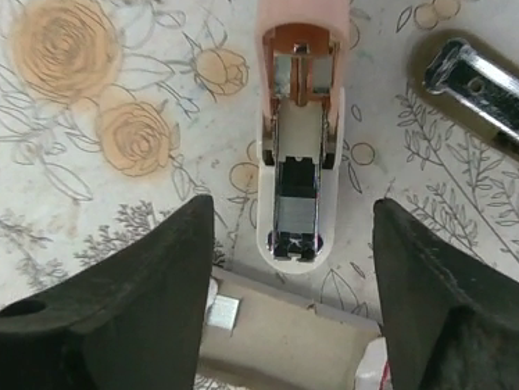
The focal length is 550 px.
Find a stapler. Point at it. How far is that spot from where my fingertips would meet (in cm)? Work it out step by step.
Where the fingertips would meet: pixel (292, 211), depth ~ 14.9 cm
Stapler: pixel (304, 29), depth ~ 12.2 cm
Ahead = object depth - fingertip depth = 12.2 - 14.9 = -2.7 cm
Right of the fingertips ~ 0.3 cm
Down from the fingertips ~ -4.4 cm
Total distance = sqrt(ahead**2 + right**2 + down**2) = sqrt((-2.7)**2 + 0.3**2 + (-4.4)**2) = 5.2 cm
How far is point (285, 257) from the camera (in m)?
0.184
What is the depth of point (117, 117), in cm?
19.5
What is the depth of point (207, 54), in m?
0.191
